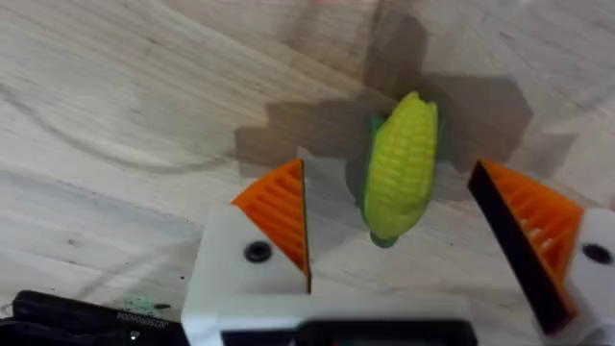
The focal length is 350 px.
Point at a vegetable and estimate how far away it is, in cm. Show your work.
Pixel: (401, 164)
Endpoints: (368, 165), (433, 174)
Size in the image = sqrt((433 - 368)**2 + (174 - 165)**2) = 66 px
Actual size ~ 3.2 cm
Depth = focal length * actual size / size in the image = 350 * 3.2 / 66 = 17.0 cm
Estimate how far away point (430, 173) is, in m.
0.174
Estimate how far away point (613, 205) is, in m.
0.214
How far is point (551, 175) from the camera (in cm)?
20.3
